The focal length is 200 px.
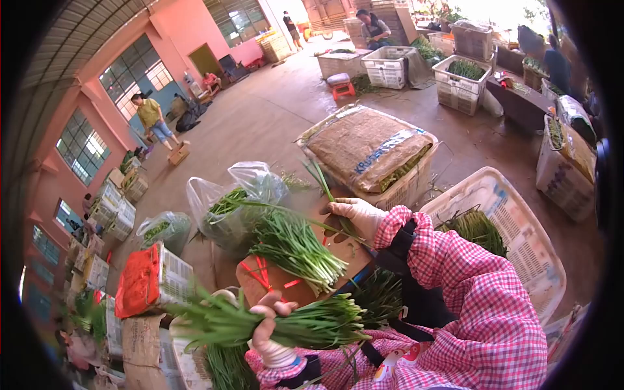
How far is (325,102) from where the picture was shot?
218.6 cm

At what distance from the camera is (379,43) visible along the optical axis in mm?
2179

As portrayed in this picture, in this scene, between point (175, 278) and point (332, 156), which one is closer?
point (332, 156)

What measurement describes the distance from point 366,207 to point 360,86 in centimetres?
214.8

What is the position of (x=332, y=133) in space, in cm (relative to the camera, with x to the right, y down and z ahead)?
(13.3, -28.7, 97.0)

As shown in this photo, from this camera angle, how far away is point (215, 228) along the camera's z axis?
3.283 ft

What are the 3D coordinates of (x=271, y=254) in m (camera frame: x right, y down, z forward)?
(-0.140, 0.263, 0.786)

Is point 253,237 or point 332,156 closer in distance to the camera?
point 332,156

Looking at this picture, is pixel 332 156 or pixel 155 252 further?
pixel 155 252

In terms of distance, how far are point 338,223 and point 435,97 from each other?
2.039m

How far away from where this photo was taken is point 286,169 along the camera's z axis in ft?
5.334

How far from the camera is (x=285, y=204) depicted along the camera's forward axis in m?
1.090

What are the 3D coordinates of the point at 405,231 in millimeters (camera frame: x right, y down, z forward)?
(181, 74, 325)

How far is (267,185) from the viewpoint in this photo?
989 millimetres

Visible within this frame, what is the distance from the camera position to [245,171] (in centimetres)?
103.4

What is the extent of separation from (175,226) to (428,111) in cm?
238.6

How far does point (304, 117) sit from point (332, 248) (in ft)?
5.534

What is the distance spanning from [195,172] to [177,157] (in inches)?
32.50

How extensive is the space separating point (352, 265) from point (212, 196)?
950 millimetres

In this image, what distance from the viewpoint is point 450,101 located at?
4.332ft

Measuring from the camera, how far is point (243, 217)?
3.144ft
